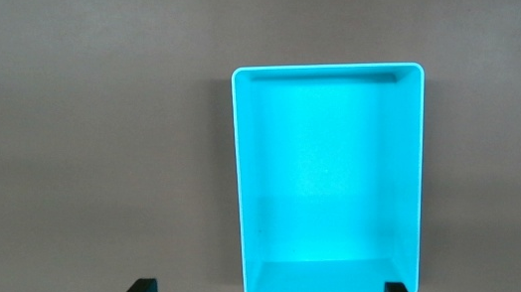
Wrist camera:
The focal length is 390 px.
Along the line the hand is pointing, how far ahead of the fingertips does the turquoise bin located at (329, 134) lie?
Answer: Counting only the direction the gripper points, the turquoise bin located at (329, 134) is ahead of the jaw tips by 436mm.
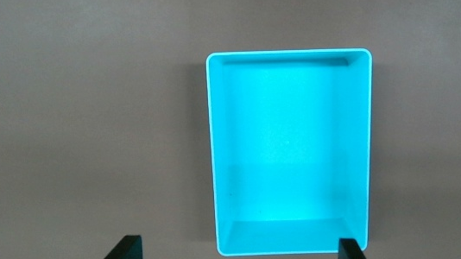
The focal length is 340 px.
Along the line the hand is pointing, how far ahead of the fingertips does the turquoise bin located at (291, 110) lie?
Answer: Counting only the direction the gripper points, the turquoise bin located at (291, 110) is ahead of the jaw tips by 439mm.
